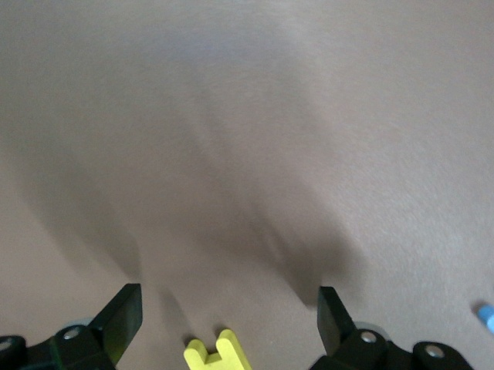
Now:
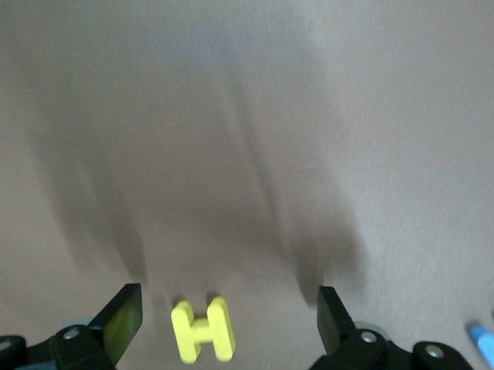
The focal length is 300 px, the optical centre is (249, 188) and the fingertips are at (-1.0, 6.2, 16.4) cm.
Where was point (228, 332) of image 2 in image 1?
[242, 362]
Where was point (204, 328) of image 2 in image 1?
[218, 362]
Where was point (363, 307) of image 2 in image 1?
[364, 309]
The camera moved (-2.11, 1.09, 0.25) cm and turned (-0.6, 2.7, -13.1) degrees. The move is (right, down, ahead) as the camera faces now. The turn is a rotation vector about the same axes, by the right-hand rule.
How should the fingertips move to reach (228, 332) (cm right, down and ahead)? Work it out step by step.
In image 1: (242, 362)
Lens distortion: small
Corrected for the turn = (242, 362) rotated by (0.6, -2.7, 13.1) degrees = (189, 351)
Shift in x = 189 - 228 = -39 px
Pixels from centre = 189 - 249 = -60 px
Depth = (focal length · move right - pixels from centre · move ahead) / shift = (300 · (-2.11) - (-60) · 0.25) / (-39) = (-633 - (-15)) / (-39) = -618 / (-39) = 15.8 cm
Right of the camera = (x - centre x) · depth / focal length = (228 - 249) · 15.8 / 300 = -1.1 cm
Down from the camera = (y - centre y) · depth / focal length = (332 - 188) · 15.8 / 300 = 7.6 cm
From the fingertips = (right, down, depth) - fingertips = (-1.1, 7.6, 15.8) - (-1.0, 6.2, 16.4) = (-0.1, 1.4, -0.6) cm
If I closed now, would that point be between the fingertips? maybe
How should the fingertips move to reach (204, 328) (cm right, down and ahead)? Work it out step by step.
In image 1: (218, 362)
Lens distortion: small
Corrected for the turn = (218, 362) rotated by (0.6, -2.7, 13.1) degrees = (165, 346)
Shift in x = 165 - 204 = -39 px
Pixels from centre = 165 - 249 = -84 px
Depth = (focal length · move right - pixels from centre · move ahead) / shift = (300 · (-2.11) - (-84) · 0.25) / (-39) = (-633 - (-21)) / (-39) = -612 / (-39) = 15.7 cm
Right of the camera = (x - centre x) · depth / focal length = (204 - 249) · 15.7 / 300 = -2.4 cm
Down from the camera = (y - centre y) · depth / focal length = (328 - 188) · 15.7 / 300 = 7.3 cm
From the fingertips = (right, down, depth) - fingertips = (-2.4, 7.3, 15.7) - (-1.0, 6.2, 16.4) = (-1.4, 1.1, -0.7) cm
If I closed now, would that point be between the fingertips? maybe
